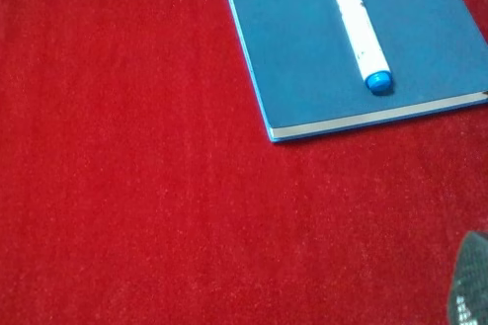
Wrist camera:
<question>How far should you strafe to line up with the notebook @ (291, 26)?
[A] 7.7 centimeters right [B] 7.7 centimeters left</question>
<answer>[A] 7.7 centimeters right</answer>
<question>Approach-axis distance from fingertips to the notebook, please.
[A] 56.0 centimeters [B] 30.8 centimeters</question>
<answer>[B] 30.8 centimeters</answer>
